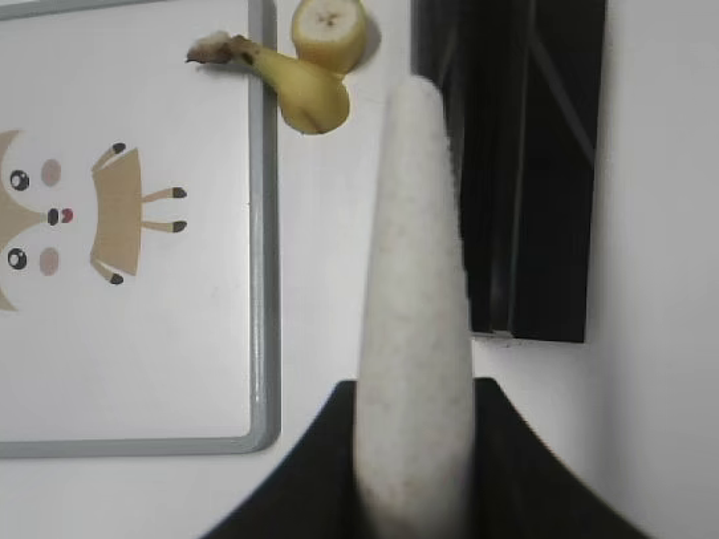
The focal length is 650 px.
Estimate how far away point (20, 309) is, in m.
0.323
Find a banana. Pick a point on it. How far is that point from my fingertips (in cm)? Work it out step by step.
Where the fingertips would meet: pixel (417, 430), depth ≈ 12.1 cm
Banana: pixel (313, 100), depth ≈ 30.3 cm
Ahead = object depth - fingertip depth = 30.3 - 12.1 = 18.2 cm
Right of the fingertips ≈ -5.0 cm
Down from the fingertips ≈ -11.5 cm
Straight-line distance = √(ahead² + right² + down²) = √(18.2² + (-5.0)² + (-11.5)²) = 22.1 cm
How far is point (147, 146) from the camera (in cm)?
31.8
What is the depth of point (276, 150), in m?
0.313
